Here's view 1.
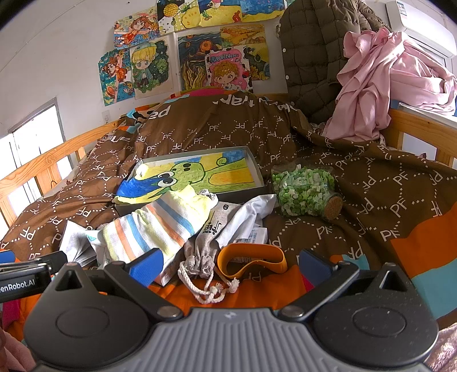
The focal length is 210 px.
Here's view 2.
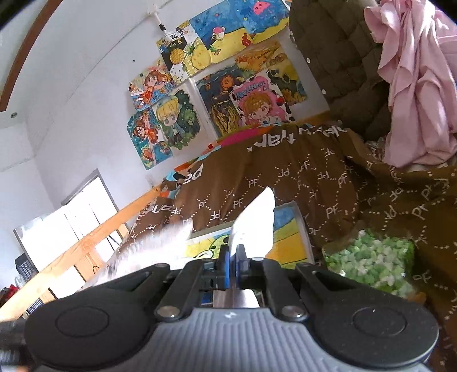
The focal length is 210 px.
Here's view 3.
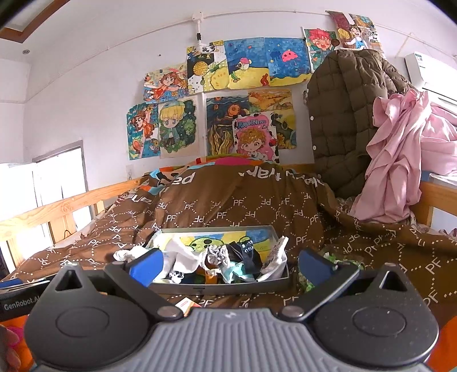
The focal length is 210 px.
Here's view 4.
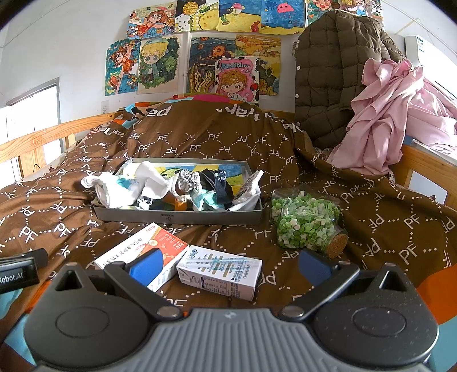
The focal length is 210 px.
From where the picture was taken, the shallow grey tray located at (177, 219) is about 39.9 cm away.
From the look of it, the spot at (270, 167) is 59.9 cm from the camera.
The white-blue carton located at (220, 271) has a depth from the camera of 27.8 cm.
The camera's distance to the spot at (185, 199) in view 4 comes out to 40.1 cm.
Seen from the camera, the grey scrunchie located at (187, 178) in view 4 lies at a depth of 40.9 cm.
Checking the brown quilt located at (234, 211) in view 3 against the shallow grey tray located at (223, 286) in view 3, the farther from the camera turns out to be the brown quilt.
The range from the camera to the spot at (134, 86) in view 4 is 106.9 cm.
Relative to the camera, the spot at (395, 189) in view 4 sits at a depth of 32.0 cm.
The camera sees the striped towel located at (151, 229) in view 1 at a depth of 30.3 cm.
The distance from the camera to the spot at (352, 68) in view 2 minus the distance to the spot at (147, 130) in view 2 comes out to -73.4 cm.
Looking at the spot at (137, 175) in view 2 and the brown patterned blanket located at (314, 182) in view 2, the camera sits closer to the brown patterned blanket located at (314, 182) in view 2.
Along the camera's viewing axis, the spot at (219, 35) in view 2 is 91.1 cm out.
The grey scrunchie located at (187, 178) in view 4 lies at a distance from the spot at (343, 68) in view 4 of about 71.9 cm.
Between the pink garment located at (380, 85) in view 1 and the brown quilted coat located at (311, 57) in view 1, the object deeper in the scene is the brown quilted coat.
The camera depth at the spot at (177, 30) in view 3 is 109.4 cm.
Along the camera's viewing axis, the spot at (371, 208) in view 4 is 35.2 cm out.
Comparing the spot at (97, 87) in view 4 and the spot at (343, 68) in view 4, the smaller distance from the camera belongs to the spot at (343, 68) in view 4.
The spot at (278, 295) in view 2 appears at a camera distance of 6.5 cm.
